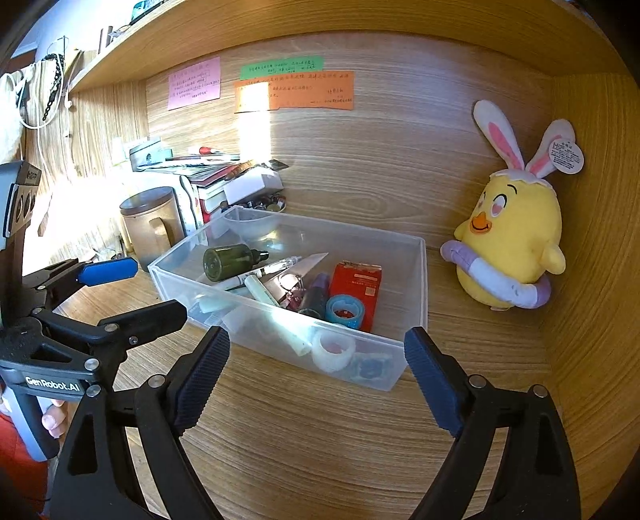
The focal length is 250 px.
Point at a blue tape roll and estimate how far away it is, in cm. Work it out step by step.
Pixel: (341, 302)
Edge pixels: (326, 304), (363, 315)
Span in pixels = sqrt((363 - 326)^2 + (315 - 304)^2) = 39 px
Actual span: about 3.8 cm
Depth = focal length * actual span / span in pixels = 250 * 3.8 / 39 = 24.4 cm
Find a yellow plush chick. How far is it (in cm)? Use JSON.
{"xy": [510, 239], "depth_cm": 20.1}
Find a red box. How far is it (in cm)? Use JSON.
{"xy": [359, 280], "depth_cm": 27.6}
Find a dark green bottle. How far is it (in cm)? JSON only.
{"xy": [223, 262], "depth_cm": 26.7}
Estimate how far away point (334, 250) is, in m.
0.31
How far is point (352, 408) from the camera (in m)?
0.18
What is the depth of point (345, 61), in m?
0.27
